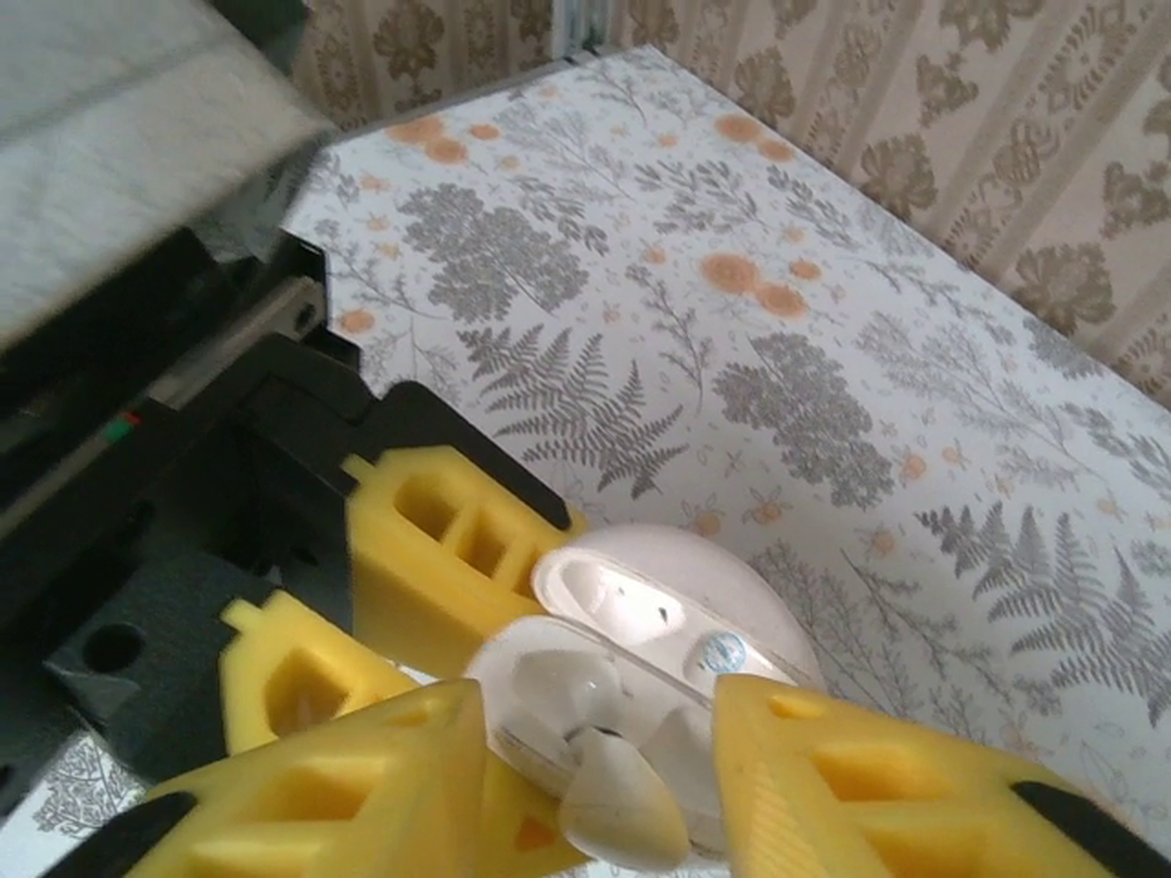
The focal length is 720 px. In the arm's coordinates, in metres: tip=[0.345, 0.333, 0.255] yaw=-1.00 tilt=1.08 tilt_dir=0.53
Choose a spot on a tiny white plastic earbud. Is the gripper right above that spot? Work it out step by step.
Tiny white plastic earbud: at (619, 814)
Spot straight below the gripper: (595, 726)
Gap right in the picture ≈ 0.003 m
Gap up in the picture ≈ -0.010 m
Picture right, in the arm's axes = (cos(yaw), sin(yaw)) = (cos(-1.00), sin(-1.00)) = (0.540, -0.841)
Picture up, in the arm's axes = (-sin(yaw), cos(yaw)) = (0.841, 0.540)
Move = gap right · picture right + gap up · picture up = 0.003 · (0.540, -0.841) + (-0.010) · (0.841, 0.540) = (-0.007, -0.008) m
Goal = tip + move = (0.345, 0.333) + (-0.007, -0.008) = (0.338, 0.325) m
Distance to move = √((-0.007)² + (-0.008)²) = 0.011 m
Lined up (within 0.02 m)? 0.011 < 0.02, so yes
